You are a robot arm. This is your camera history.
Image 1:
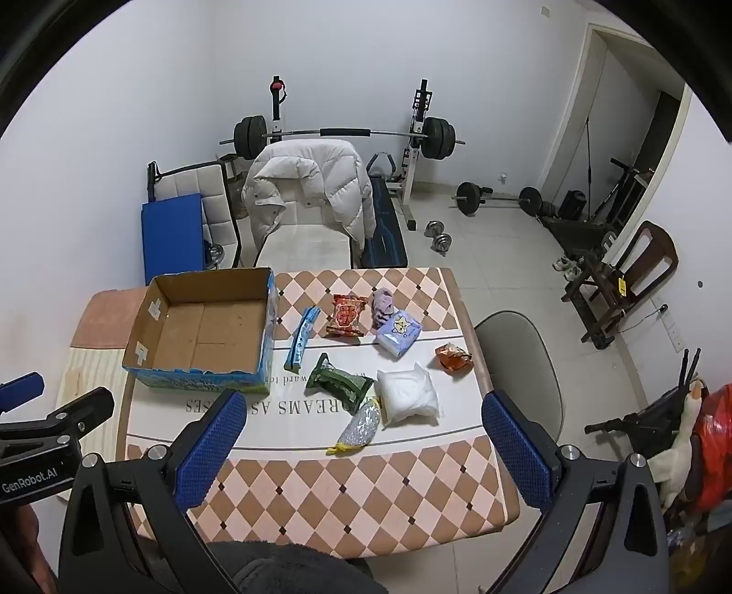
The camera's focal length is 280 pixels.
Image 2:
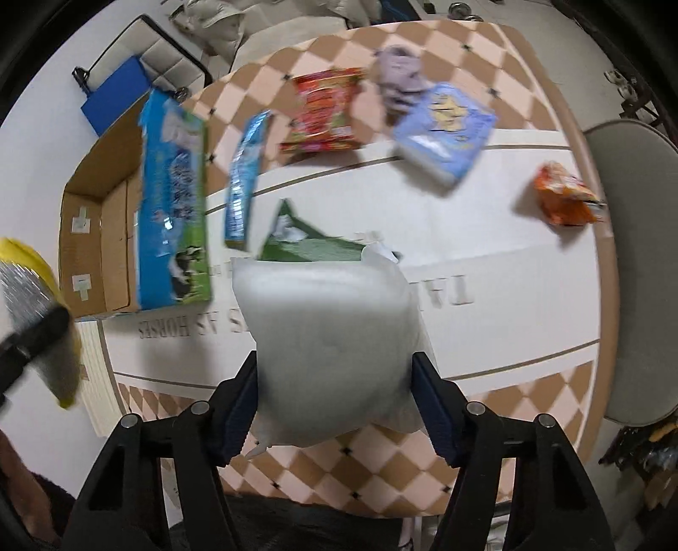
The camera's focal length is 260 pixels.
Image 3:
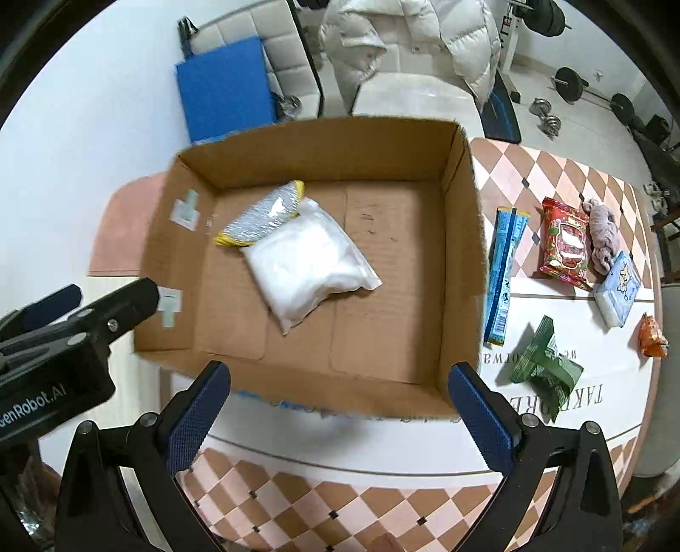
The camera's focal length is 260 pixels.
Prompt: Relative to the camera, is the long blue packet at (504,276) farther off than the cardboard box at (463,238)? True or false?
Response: true

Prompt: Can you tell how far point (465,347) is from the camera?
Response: 18.7 cm

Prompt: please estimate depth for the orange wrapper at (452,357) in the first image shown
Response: 57.8 cm

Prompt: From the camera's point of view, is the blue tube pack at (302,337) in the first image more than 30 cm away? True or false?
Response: true

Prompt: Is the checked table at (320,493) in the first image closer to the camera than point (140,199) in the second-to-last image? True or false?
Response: false

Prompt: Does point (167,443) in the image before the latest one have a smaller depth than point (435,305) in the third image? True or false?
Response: true

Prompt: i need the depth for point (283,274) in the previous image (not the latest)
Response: 10.4 cm

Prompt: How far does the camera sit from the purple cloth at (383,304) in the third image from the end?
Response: 64.9 cm

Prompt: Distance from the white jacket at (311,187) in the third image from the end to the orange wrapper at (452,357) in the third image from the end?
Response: 98.4 cm

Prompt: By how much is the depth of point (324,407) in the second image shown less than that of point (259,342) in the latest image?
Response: 19.2 cm

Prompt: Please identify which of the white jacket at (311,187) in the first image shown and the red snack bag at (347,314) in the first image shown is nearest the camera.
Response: the red snack bag

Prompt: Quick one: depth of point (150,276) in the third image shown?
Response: 25.1 cm

